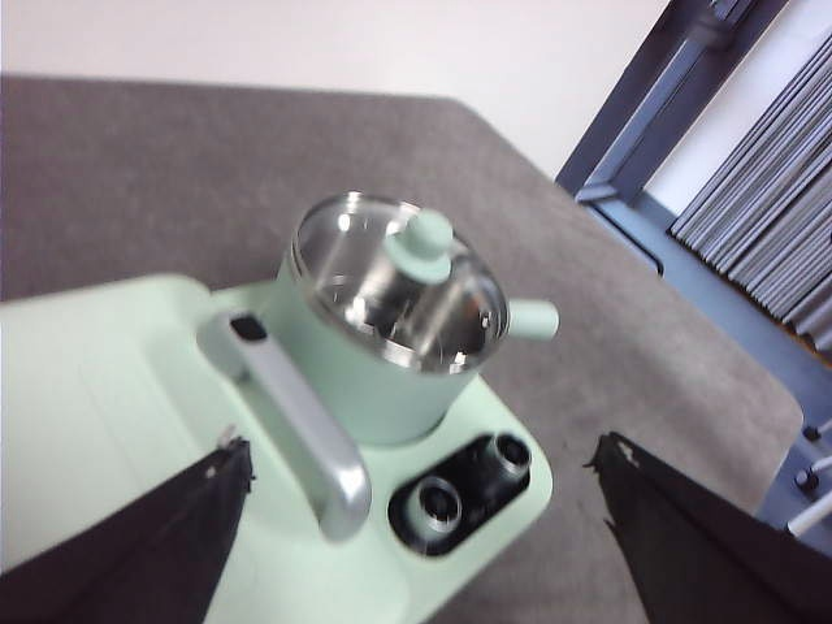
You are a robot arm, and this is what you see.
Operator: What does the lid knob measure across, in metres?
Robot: 0.042
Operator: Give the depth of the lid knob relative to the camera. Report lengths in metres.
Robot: 0.371
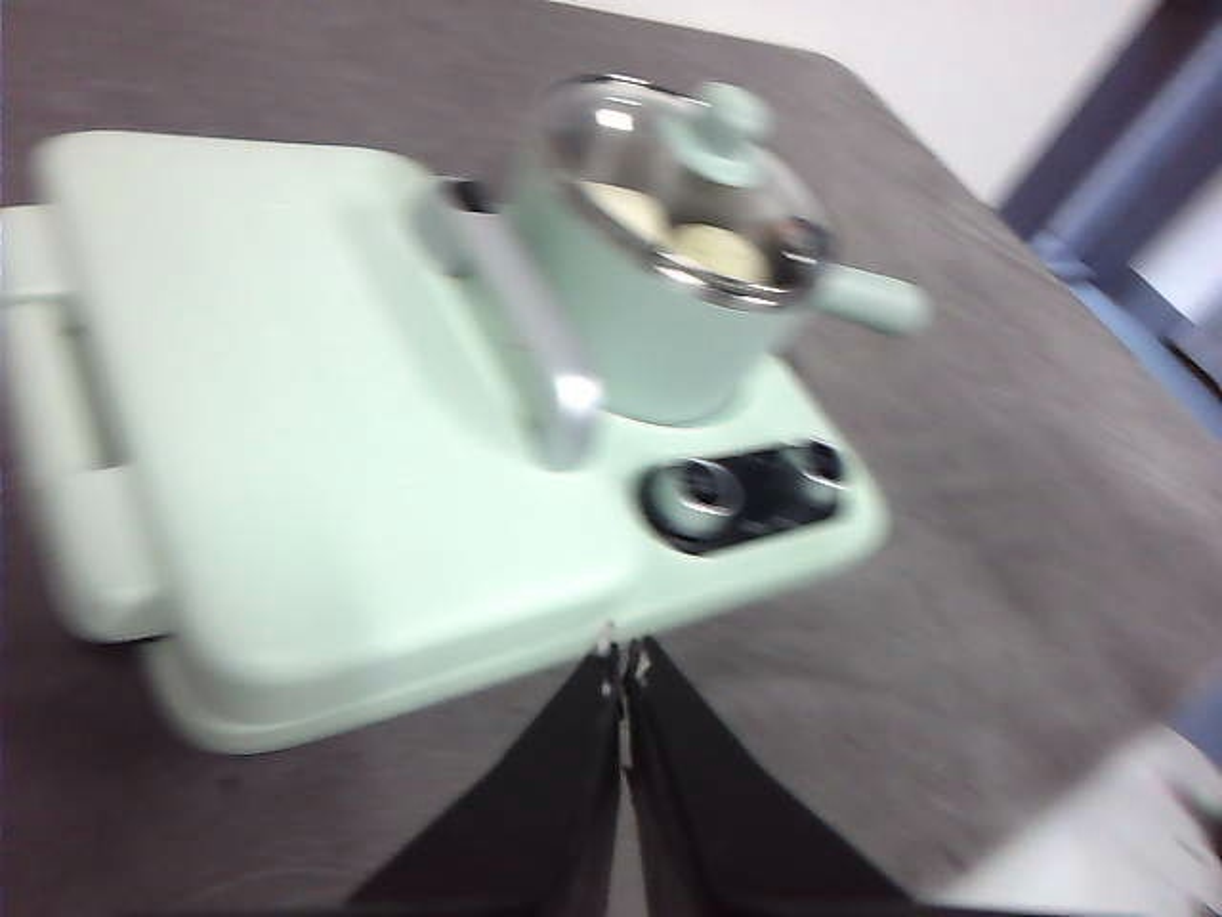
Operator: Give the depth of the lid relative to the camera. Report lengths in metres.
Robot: 0.395
